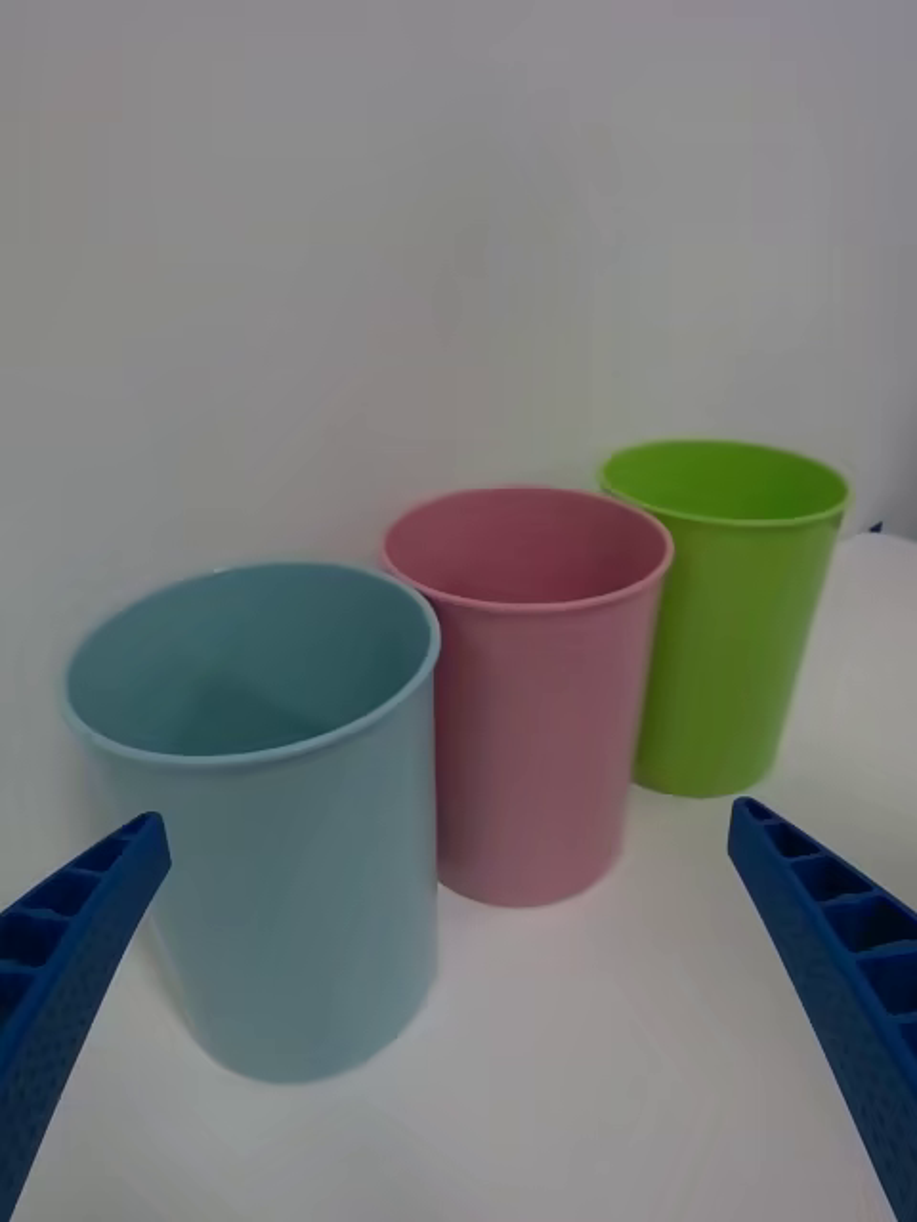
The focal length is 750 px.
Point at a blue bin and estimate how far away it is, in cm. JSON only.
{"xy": [270, 802], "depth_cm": 27.9}
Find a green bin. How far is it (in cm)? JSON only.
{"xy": [726, 602], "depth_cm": 46.7}
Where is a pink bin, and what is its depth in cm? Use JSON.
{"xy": [526, 678], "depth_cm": 37.9}
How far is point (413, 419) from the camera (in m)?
0.495
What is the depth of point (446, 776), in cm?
43.4
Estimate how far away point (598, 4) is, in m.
0.457
